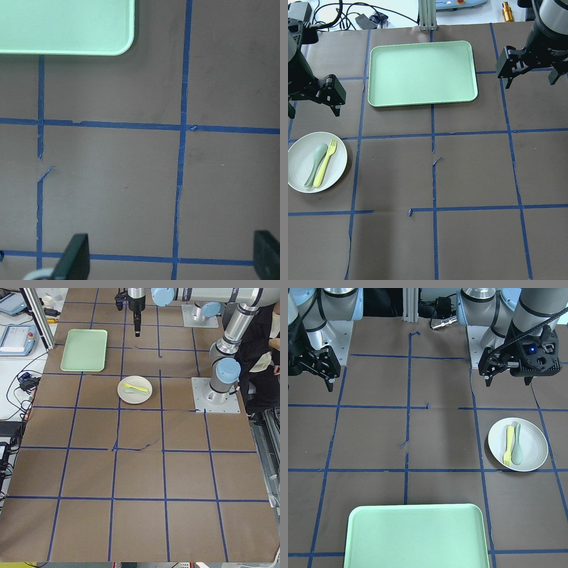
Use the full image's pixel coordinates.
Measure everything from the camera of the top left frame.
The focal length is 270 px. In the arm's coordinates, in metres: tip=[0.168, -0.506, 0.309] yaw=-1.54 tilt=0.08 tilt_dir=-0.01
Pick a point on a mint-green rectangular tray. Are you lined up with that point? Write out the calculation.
Mint-green rectangular tray: pixel (43, 26)
Going straight down, the gripper lands at: (157, 169)
Error right in the picture ≈ -0.185 m
Error up in the picture ≈ 0.243 m
Picture right, in the arm's axes = (cos(yaw), sin(yaw)) = (cos(-1.54), sin(-1.54)) = (0.031, -1.000)
Picture up, in the arm's axes = (-sin(yaw), cos(yaw)) = (1.000, 0.031)
Move = error right × picture right + error up × picture up = -0.185 × (0.031, -1.000) + 0.243 × (1.000, 0.031) = (0.237, 0.193) m
Goal = tip + move = (0.168, -0.506) + (0.237, 0.193) = (0.405, -0.313) m
Length of the move = √(0.237² + 0.193²) = 0.306 m
Lined up (within 0.02 m)? 0.306 ≥ 0.02, so no
